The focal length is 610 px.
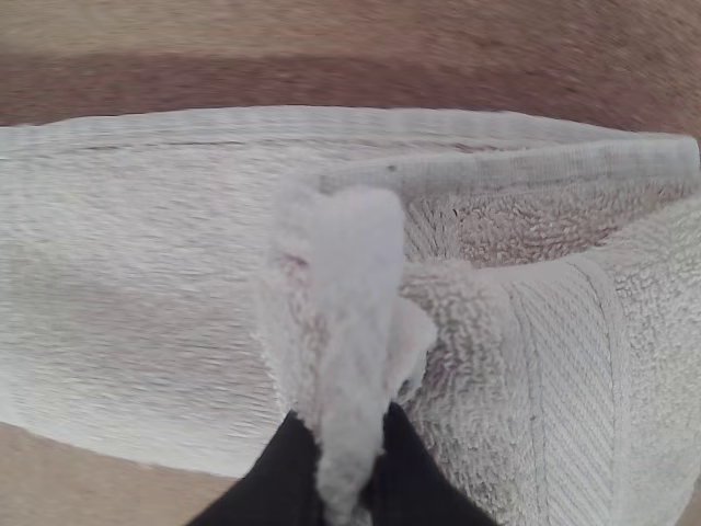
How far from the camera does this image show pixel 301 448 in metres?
0.072

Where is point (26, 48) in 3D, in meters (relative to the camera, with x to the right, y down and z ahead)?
(-0.106, -0.073, 0.150)

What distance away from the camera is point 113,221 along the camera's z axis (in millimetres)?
156

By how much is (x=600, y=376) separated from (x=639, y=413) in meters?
0.020

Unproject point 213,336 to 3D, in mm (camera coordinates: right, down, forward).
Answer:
(-39, 16, 160)

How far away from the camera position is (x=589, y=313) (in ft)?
0.469

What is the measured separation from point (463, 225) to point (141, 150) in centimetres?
8.8

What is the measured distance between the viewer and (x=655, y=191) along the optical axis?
14.3 centimetres

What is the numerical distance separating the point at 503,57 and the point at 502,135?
0.84 inches

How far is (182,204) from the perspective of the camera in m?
0.152

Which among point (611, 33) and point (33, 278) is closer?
point (611, 33)

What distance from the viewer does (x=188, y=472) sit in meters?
0.171

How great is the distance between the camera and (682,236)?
143mm

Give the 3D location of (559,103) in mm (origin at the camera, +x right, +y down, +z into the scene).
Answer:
(52, -45, 144)

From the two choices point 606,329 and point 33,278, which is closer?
point 606,329

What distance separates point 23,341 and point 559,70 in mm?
181

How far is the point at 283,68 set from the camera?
14.8cm

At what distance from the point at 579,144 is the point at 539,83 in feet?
0.062

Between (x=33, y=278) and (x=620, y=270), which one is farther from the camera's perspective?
(x=33, y=278)

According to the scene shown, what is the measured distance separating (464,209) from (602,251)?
39 millimetres

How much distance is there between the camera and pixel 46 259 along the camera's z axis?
0.162 m
